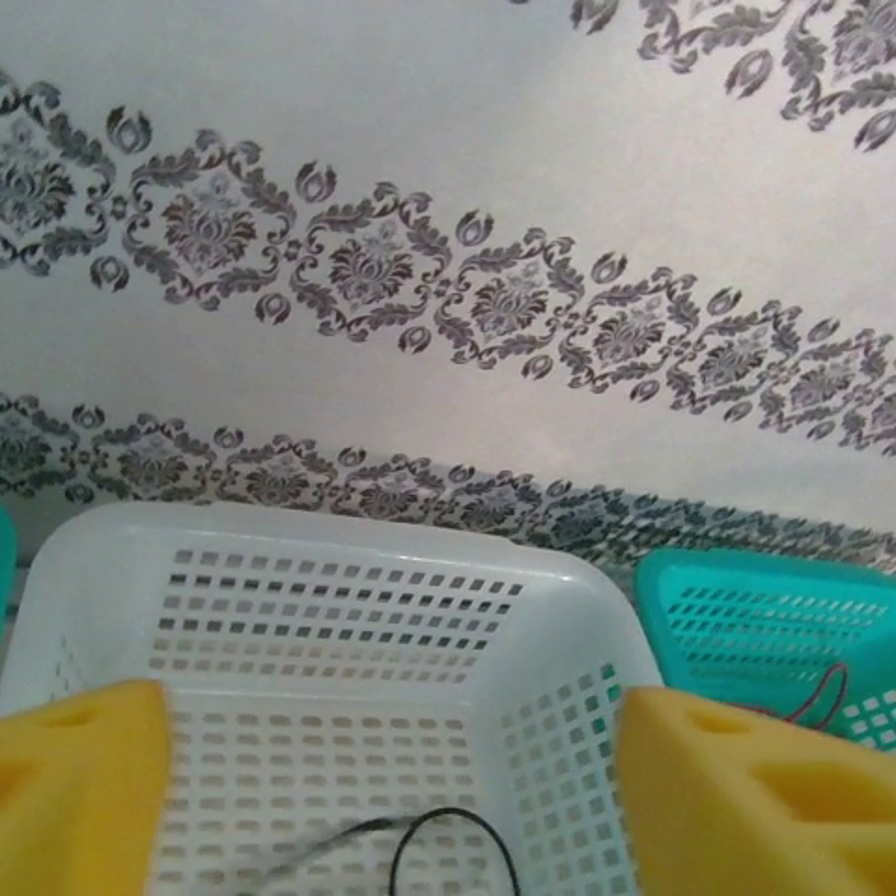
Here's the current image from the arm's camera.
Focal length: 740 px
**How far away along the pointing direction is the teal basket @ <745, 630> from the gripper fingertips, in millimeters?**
281 millimeters

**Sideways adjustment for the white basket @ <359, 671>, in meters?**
0.016 meters to the left

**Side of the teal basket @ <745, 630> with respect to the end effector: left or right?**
right

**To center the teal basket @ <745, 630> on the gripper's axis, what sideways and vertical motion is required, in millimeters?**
213 millimeters to the right, 216 millimeters down

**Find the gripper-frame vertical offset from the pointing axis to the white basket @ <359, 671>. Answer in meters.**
0.188 meters down

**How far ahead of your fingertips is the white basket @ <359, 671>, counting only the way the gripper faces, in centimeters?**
21.4 centimeters

